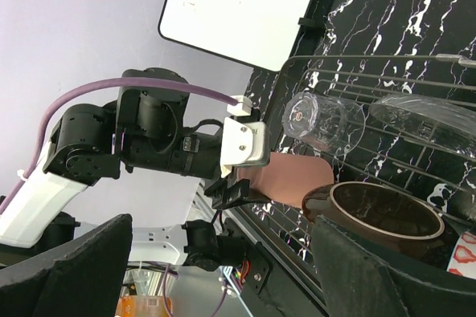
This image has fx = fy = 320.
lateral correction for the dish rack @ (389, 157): right
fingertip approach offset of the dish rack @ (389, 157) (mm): 210
